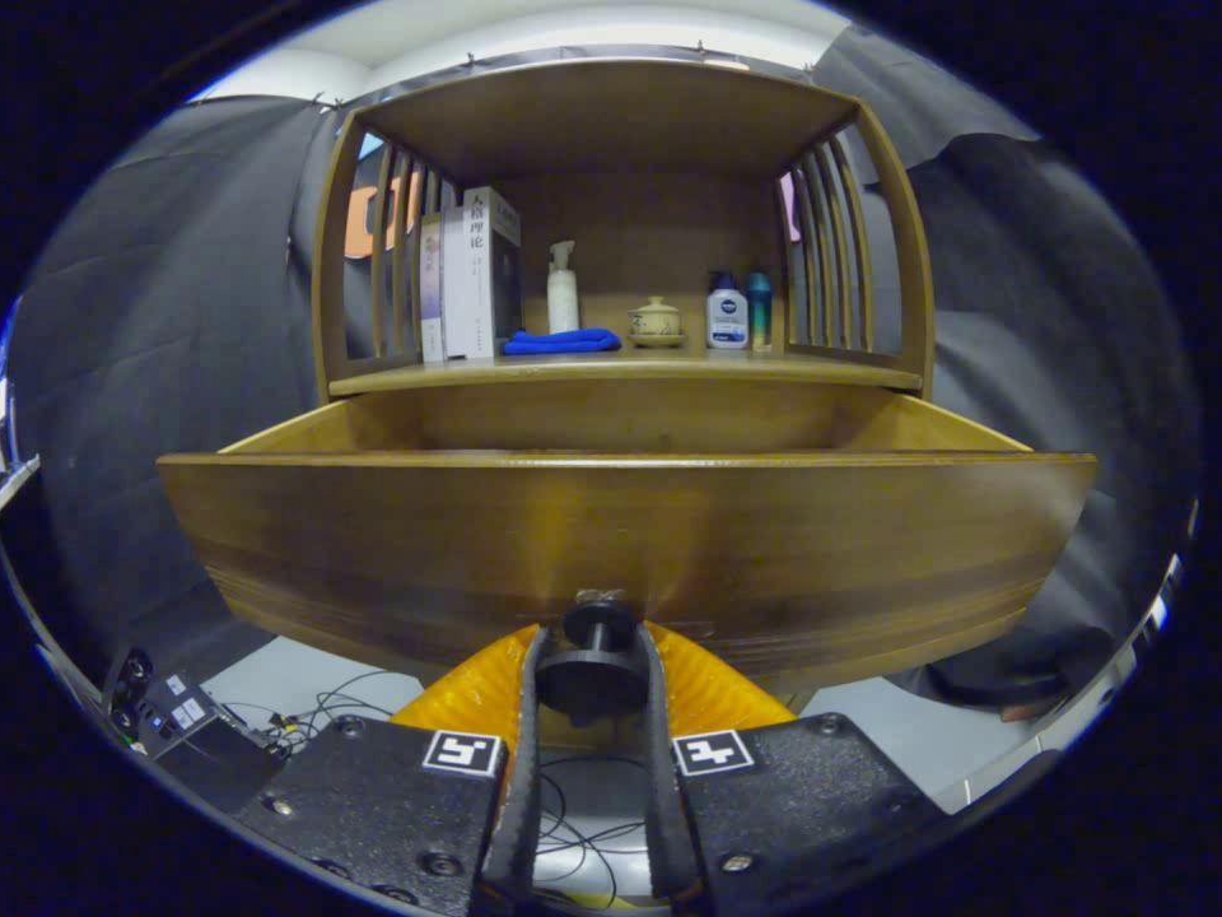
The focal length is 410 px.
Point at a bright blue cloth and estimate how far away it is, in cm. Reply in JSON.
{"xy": [561, 341], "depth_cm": 48.7}
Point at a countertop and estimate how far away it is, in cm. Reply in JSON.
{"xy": [624, 371], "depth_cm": 29.8}
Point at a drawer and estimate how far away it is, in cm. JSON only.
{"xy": [624, 535], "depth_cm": 14.0}
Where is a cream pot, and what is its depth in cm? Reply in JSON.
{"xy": [654, 321], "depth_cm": 53.3}
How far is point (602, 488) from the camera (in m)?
0.135
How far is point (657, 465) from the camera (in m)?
0.132
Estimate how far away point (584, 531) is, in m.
0.139
